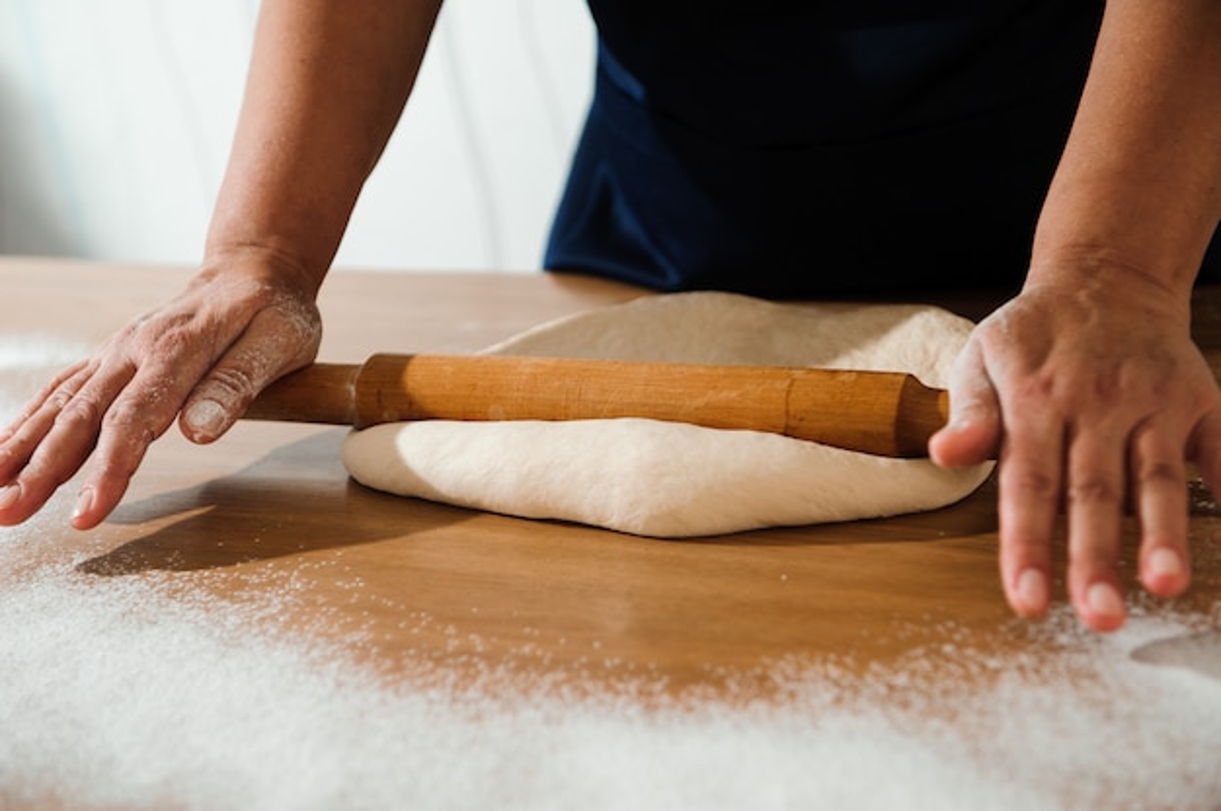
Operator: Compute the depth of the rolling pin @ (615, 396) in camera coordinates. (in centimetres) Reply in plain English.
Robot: Relative to the camera, the rolling pin @ (615, 396) sits at a depth of 88.7 cm.
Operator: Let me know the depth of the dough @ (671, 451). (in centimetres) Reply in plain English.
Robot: From the viewpoint of this photo, the dough @ (671, 451) is 84.3 cm away.
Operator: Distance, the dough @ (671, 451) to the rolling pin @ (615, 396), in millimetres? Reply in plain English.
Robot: The distance of the dough @ (671, 451) from the rolling pin @ (615, 396) is about 56 mm.
